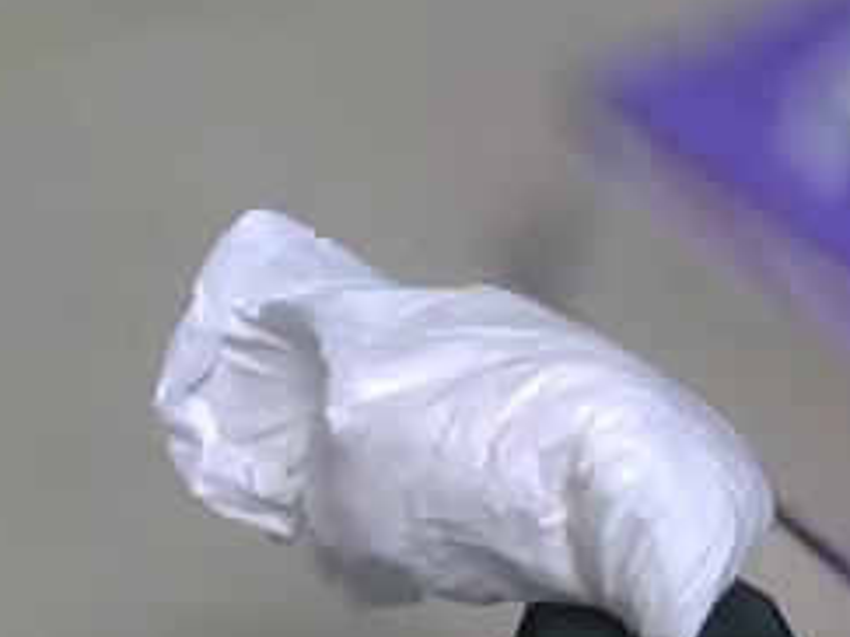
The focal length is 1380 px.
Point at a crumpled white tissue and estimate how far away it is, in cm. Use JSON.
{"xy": [442, 449], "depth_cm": 11.7}
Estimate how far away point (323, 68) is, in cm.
34.8
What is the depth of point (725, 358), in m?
0.256
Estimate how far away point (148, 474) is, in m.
0.262
